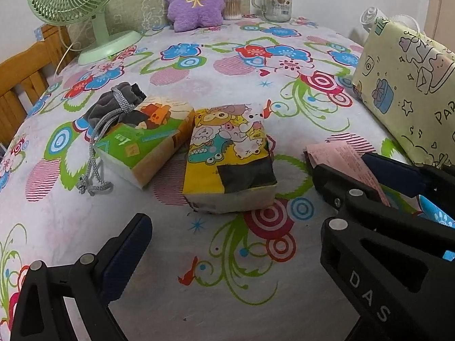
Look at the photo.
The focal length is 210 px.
**Question:** Which side of the yellow cartoon tissue pack at pixel (230,157), left or right as the camera sees it, would you poke so that it slides closer to the grey drawstring pouch?
**Answer:** right

**Question:** For the grey drawstring pouch to come late in a sideways sweep across the picture, which side should the sweep start on, left or right?
**Answer:** right

**Question:** If this photo were printed and then turned round through a full circle, which side would the green-orange tissue pack at pixel (145,136) be on, left or right?
**Answer:** left

**Question:** Is the x-value of the yellow cartoon tissue pack at pixel (230,157) larger than that of the green-orange tissue pack at pixel (145,136) in the image?
**Answer:** yes

